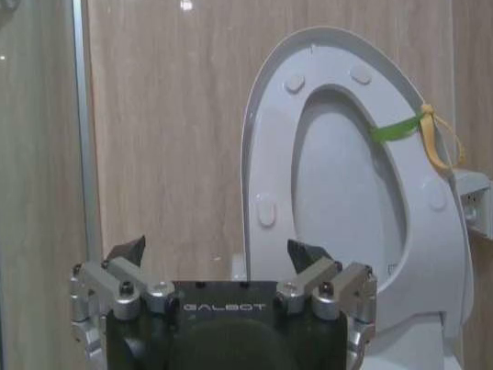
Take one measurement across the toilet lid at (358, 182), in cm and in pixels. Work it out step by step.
Physical span ≈ 35.9 cm
Edges: (242, 188), (445, 178)
Apparent span = √((445 - 242)² + (188 - 178)²) = 203 px
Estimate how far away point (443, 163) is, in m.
0.515
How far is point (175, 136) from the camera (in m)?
0.857
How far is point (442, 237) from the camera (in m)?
0.494
